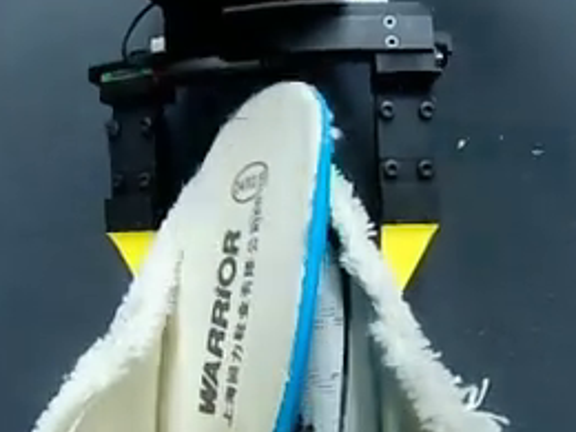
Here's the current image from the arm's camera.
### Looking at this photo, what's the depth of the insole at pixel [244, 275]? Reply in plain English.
It's 0.119 m away.

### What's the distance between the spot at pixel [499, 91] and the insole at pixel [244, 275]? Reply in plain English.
approx 0.180 m

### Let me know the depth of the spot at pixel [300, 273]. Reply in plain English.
Roughly 0.111 m.

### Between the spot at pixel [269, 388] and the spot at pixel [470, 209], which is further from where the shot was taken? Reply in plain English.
the spot at pixel [470, 209]

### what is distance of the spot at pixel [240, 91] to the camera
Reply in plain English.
Roughly 0.230 m.

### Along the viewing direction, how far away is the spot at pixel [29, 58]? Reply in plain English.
It's 0.275 m away.

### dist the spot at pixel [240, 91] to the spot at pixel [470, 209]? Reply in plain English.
About 0.124 m apart.

